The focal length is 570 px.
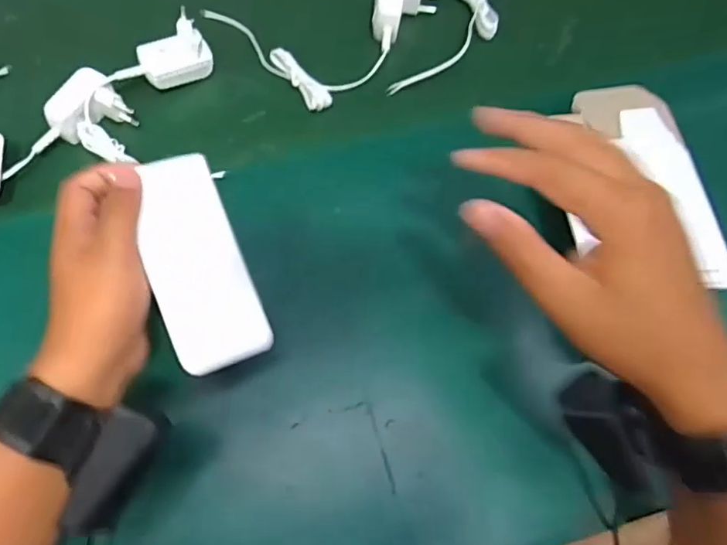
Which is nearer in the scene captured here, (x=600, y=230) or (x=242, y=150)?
(x=600, y=230)

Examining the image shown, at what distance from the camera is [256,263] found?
0.441 m

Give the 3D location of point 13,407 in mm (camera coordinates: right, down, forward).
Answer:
(-189, 73, 307)

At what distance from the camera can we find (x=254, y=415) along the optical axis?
0.421 metres

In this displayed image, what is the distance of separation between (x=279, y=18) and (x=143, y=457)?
23.14 inches

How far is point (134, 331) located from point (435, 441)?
22.1cm

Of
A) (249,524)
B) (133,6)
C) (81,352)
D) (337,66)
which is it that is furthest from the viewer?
(337,66)

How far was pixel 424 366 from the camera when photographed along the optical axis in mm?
429

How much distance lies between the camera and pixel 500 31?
1.852 feet

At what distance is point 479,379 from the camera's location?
0.431 meters

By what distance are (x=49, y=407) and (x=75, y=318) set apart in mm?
49

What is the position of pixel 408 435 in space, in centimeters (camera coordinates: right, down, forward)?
(3.2, 11.6, 41.5)

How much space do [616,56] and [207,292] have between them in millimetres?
435

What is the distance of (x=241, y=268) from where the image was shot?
389 millimetres

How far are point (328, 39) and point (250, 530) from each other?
1.901ft

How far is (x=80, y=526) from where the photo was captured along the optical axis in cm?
30.4

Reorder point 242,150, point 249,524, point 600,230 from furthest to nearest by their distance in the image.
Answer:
point 242,150, point 249,524, point 600,230

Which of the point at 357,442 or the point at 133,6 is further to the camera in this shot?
the point at 133,6

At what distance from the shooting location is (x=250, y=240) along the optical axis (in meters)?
0.445

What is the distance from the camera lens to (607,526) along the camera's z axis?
39.4 cm

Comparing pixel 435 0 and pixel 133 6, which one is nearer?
pixel 435 0

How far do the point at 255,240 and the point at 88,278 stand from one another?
0.143 metres

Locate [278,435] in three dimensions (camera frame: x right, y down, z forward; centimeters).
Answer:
(-6.2, 11.8, 41.9)
